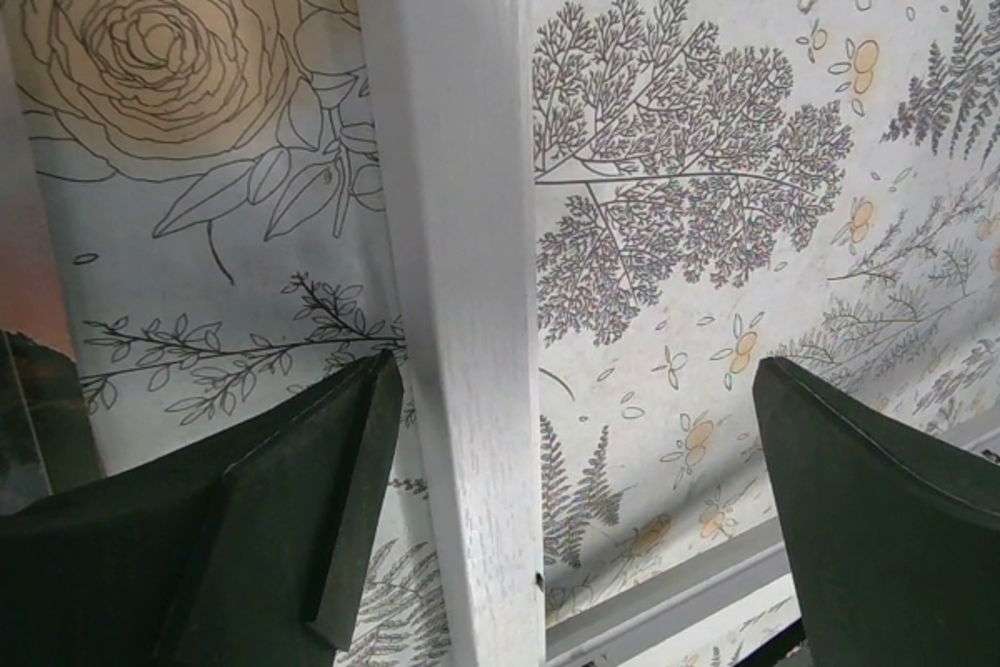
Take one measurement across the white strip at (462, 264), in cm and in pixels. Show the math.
True size ≈ 2.6 cm
Edges: (396, 269), (532, 259)
Apparent size = √((532 − 396)² + (269 − 259)²) = 136 px
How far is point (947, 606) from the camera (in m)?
0.071
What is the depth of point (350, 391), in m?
0.119
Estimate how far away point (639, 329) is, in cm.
20.2
